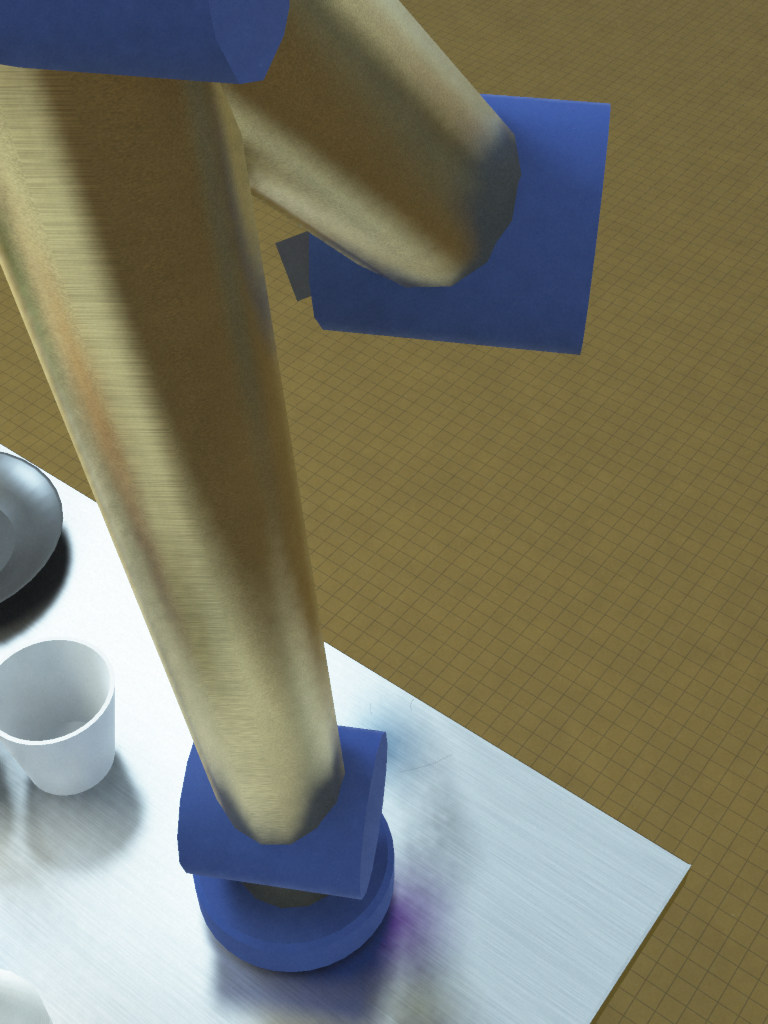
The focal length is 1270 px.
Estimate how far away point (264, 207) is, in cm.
287.0
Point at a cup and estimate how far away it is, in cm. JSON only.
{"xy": [56, 706], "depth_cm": 90.5}
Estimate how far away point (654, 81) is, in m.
3.26
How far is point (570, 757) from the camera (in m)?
1.87
